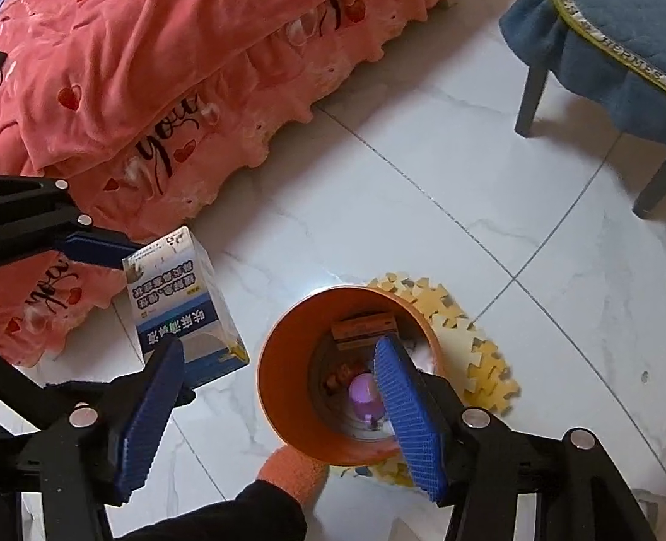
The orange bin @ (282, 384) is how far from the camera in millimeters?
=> 525
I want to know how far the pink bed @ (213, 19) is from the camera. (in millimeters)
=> 513
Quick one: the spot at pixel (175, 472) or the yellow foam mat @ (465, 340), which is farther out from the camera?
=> spot at pixel (175, 472)
